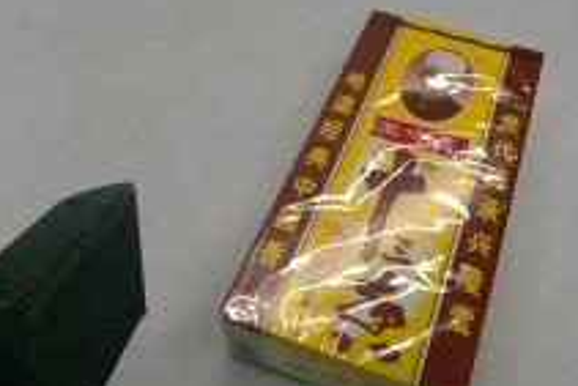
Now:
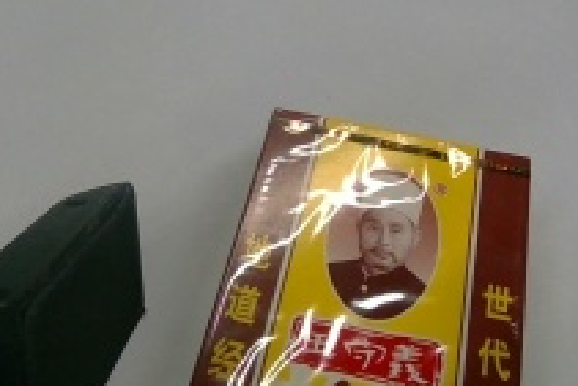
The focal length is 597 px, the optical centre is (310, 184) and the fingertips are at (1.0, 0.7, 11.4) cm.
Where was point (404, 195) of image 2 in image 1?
[452, 66]
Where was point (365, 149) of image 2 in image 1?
[431, 38]
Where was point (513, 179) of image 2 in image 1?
[531, 61]
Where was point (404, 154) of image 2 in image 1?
[456, 42]
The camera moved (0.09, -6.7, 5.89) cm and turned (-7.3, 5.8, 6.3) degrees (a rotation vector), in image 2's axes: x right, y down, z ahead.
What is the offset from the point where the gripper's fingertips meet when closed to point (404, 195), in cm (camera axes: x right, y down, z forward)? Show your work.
Match in image 1: (452, 66)
Lens distortion: small
Without the rotation = (452, 66) rotated by (7.3, -5.8, -6.3) degrees = (375, -25)
Disparity in y = -25 - 195 = -220 px
Pixels from centre = -25 - 184 = -209 px
Depth = (focal length * move down - pixels from centre * move ahead) / disparity = (597 * (-6.7) - (-209) * 5.89) / (-220) = (-3999.9 - (-1231.01)) / (-220) = -2768.89 / (-220) = 12.6 cm
Right of the camera = (x - centre x) * depth / focal length = (404 - 310) * 12.6 / 597 = 2.0 cm
Down from the camera = (y - centre y) * depth / focal length = (195 - 184) * 12.6 / 597 = 0.2 cm
From the fingertips = (right, down, depth) - fingertips = (2.0, 0.2, 12.6) - (1.0, 0.7, 11.4) = (1.0, -0.5, 1.2) cm
Between the fingers? maybe
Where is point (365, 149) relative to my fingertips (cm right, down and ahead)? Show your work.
Match in image 1: (431, 38)
Lens distortion: small
Without the rotation = (431, 38) rotated by (7.3, -5.8, -6.3) degrees = (352, -52)
Disparity in y = -52 - 149 = -201 px
Pixels from centre = -52 - 184 = -236 px
Depth = (focal length * move down - pixels from centre * move ahead) / disparity = (597 * (-6.7) - (-236) * 5.89) / (-201) = (-3999.9 - (-1390.04)) / (-201) = -2609.86 / (-201) = 13.0 cm
Right of the camera = (x - centre x) * depth / focal length = (365 - 310) * 13.0 / 597 = 1.2 cm
Down from the camera = (y - centre y) * depth / focal length = (149 - 184) * 13.0 / 597 = -0.8 cm
From the fingertips = (right, down, depth) - fingertips = (1.2, -0.8, 13.0) - (1.0, 0.7, 11.4) = (0.2, -1.5, 1.6) cm
Between the fingers? no
